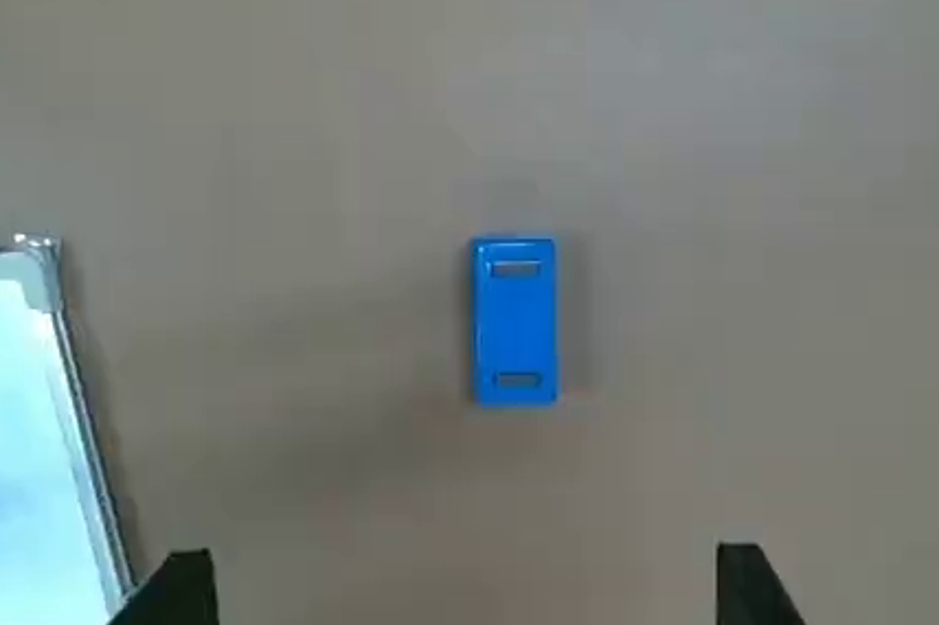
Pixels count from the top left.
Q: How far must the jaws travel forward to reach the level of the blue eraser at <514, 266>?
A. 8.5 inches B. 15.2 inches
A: B.
